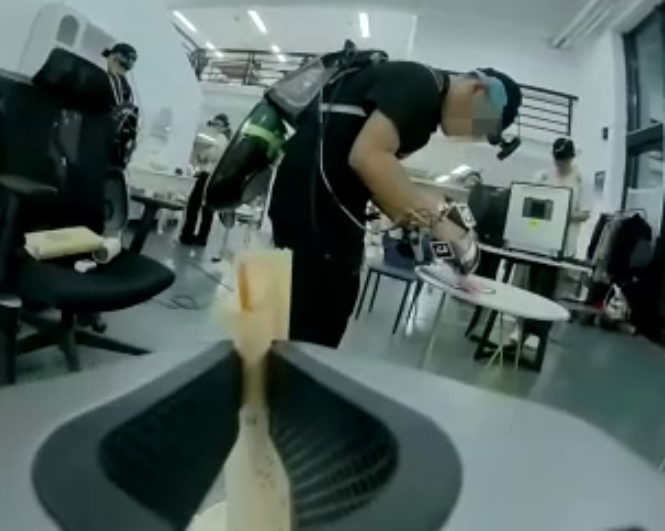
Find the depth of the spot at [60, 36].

1.46 m.

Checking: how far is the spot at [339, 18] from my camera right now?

5.61 m.

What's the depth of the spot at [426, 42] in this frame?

5.31 m.

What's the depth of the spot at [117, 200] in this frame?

1.21 m.

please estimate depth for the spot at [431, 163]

5.58 m.

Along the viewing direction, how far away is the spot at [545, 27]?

4.68 m.

